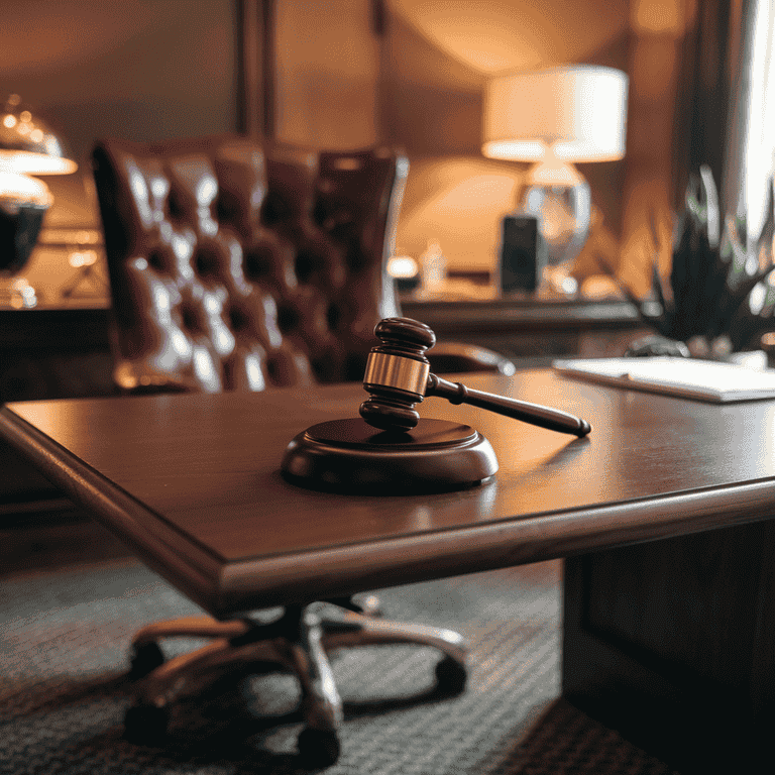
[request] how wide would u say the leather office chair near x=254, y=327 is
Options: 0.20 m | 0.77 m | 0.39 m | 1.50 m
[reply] 0.77 m
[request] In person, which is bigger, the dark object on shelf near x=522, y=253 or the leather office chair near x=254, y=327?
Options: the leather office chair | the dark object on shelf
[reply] the leather office chair
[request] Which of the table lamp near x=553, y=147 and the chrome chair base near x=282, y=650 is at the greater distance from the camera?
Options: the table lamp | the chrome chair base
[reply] the table lamp
